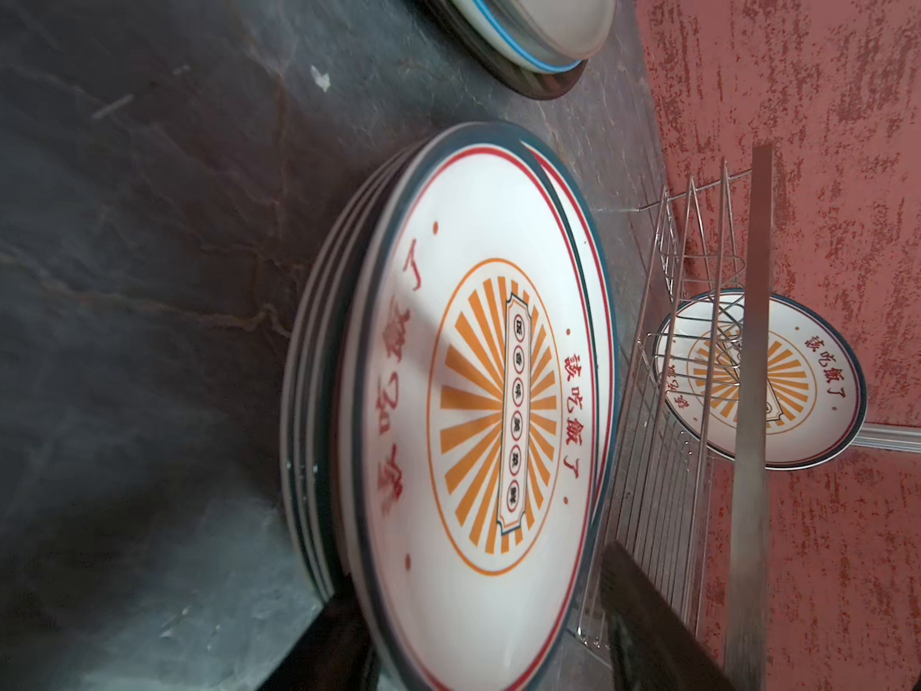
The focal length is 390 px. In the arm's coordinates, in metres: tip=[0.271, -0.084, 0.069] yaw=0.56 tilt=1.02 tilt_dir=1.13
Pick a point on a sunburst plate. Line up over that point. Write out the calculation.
Sunburst plate: pixel (472, 419)
Spot straight below the gripper: (408, 535)
Offset right in the image: about 0.038 m
Offset up in the image: about 0.025 m
Image right, in the arm's axes = (cos(yaw), sin(yaw)) = (cos(0.56), sin(0.56)) = (0.847, 0.531)
Image up, in the arm's axes = (-sin(yaw), cos(yaw)) = (-0.531, 0.847)
Move = offset right * image right + offset up * image up = 0.038 * (0.847, 0.531) + 0.025 * (-0.531, 0.847) = (0.019, 0.041) m
Target = tip + move = (0.271, -0.084) + (0.019, 0.041) = (0.290, -0.043) m
Length of the move = sqrt(0.019^2 + 0.041^2) = 0.045 m
Lined up before moving (within 0.02 m)? 0.045 >= 0.02, so no
